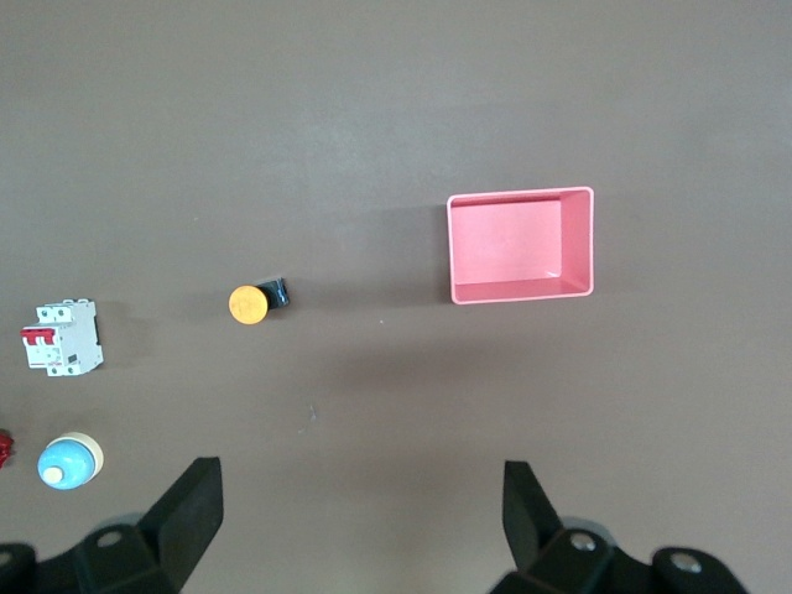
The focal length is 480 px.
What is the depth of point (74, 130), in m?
0.52
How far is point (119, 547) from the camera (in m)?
0.10
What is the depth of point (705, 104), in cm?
52.4
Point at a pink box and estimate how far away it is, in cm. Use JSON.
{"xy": [521, 246], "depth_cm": 54.8}
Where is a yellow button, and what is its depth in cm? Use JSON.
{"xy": [249, 306], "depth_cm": 47.3}
